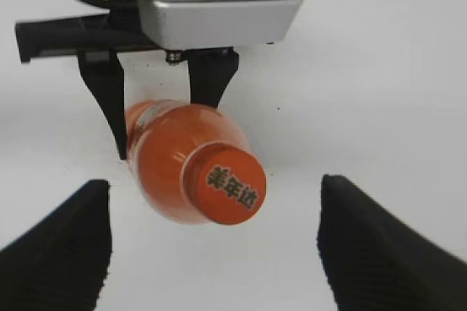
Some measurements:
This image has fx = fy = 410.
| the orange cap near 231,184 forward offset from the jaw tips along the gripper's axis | 0.031m |
